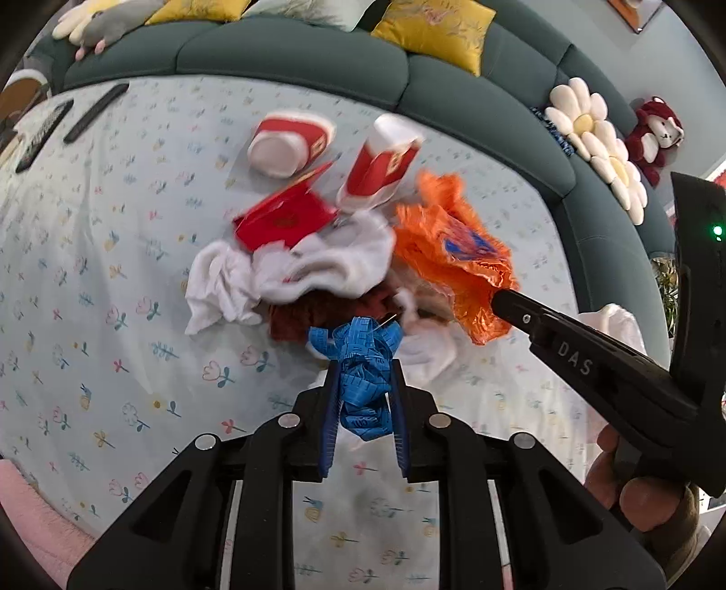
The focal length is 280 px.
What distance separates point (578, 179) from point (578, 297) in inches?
19.19

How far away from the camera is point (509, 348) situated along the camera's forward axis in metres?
0.258

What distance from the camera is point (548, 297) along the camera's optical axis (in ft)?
1.031

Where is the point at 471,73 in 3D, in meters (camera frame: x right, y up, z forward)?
(0.402, 0.828, 0.744)

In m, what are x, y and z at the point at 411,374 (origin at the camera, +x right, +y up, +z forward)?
(0.032, -0.054, 0.184)

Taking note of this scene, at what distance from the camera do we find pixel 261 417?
0.550 ft

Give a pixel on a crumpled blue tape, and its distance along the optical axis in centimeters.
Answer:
(365, 386), 11.1 centimeters

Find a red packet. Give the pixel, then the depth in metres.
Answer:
(286,218), 0.234 metres

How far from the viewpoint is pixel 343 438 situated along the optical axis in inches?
7.08

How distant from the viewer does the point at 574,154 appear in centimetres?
83.7

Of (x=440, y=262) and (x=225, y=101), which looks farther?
(x=225, y=101)

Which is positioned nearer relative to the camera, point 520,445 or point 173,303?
point 520,445

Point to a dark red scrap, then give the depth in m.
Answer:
(327, 313), 0.166 m

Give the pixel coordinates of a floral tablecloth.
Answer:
(114, 341)

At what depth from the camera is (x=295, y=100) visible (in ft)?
1.037

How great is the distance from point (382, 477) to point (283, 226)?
218mm

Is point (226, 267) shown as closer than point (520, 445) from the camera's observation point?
No

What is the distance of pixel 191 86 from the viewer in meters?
0.271

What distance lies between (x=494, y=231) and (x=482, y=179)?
0.102 m

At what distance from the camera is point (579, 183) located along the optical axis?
751mm

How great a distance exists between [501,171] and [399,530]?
0.510 meters
